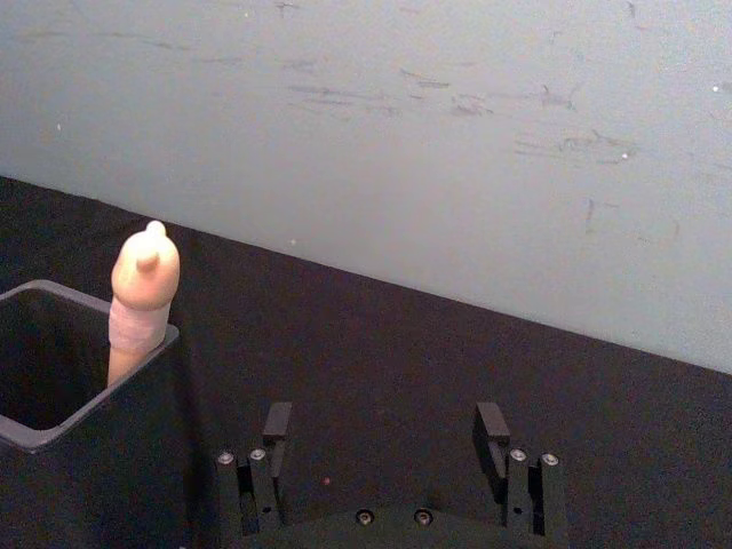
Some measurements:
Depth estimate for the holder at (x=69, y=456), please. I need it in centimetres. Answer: 10.9 centimetres from the camera.
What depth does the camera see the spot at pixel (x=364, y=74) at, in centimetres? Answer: About 36.0 centimetres from the camera.
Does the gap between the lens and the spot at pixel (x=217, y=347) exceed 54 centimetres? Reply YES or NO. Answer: NO
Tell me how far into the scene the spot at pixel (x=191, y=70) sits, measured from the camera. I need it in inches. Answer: Roughly 16.0 inches.
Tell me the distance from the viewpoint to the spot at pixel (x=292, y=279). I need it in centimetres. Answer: The depth is 40.7 centimetres.
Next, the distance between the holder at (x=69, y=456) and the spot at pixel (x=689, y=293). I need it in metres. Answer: It's about 0.413 metres.
